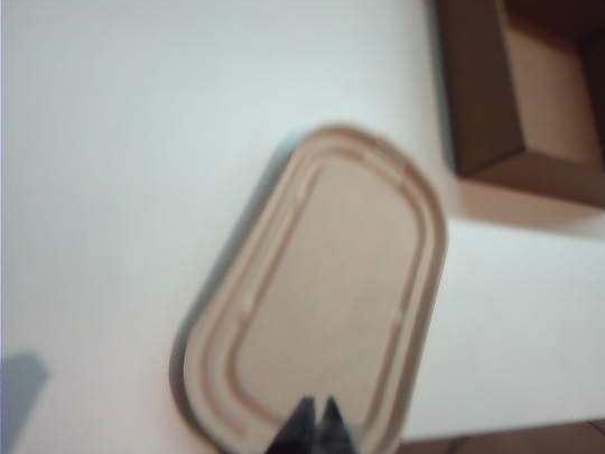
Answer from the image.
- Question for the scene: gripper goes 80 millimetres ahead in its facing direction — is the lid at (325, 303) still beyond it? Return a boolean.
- True
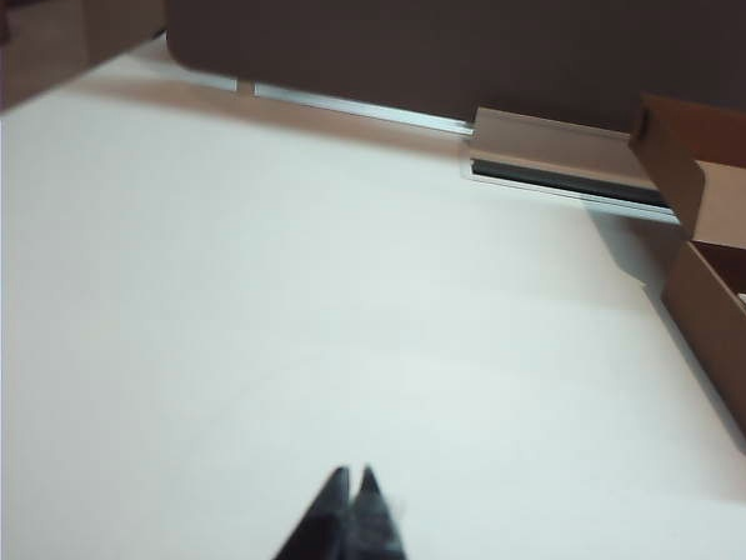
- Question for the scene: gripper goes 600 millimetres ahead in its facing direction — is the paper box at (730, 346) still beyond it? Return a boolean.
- False
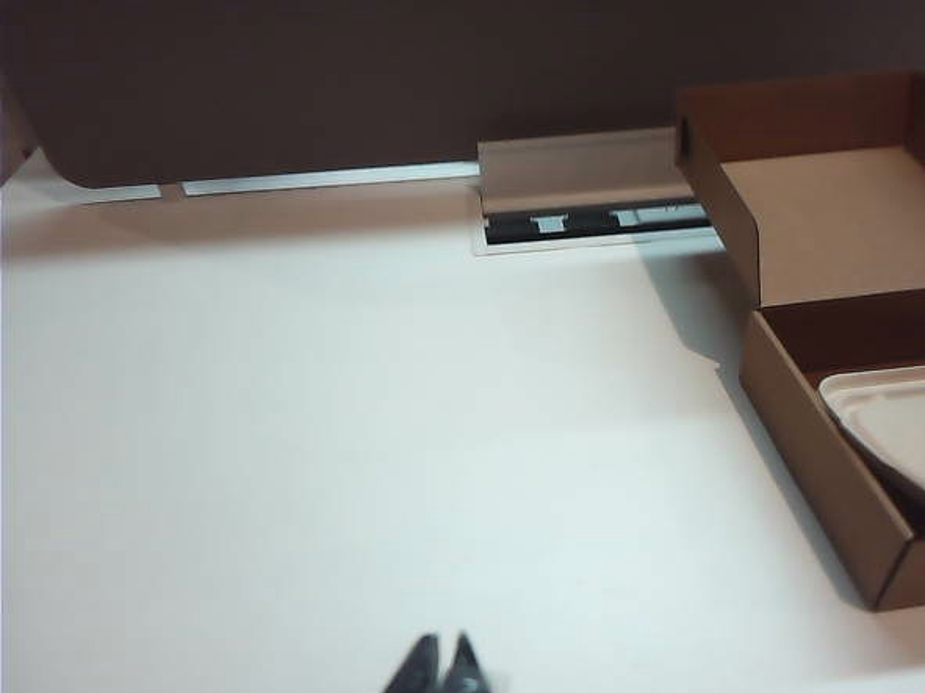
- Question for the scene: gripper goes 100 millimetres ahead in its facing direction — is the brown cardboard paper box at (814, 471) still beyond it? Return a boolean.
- True
